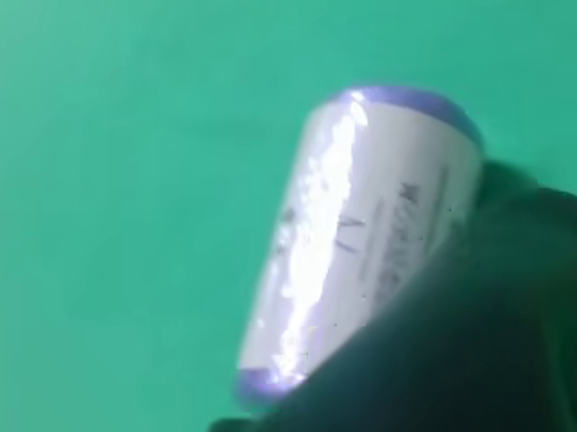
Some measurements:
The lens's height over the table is 0.32 m.
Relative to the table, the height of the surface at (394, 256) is 0.05 m.
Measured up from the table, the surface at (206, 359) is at 0.00 m.
